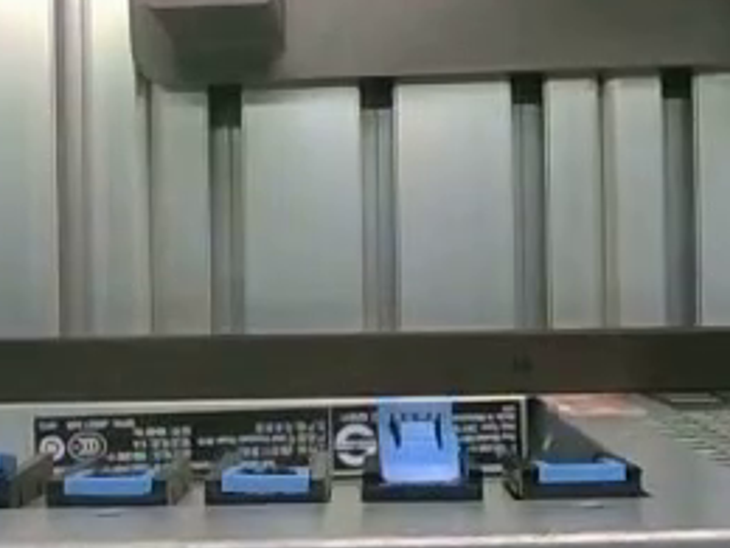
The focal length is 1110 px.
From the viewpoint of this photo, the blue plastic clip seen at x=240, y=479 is 5.6 inches away.
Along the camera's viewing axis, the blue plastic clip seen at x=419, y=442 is 6.1 inches out.
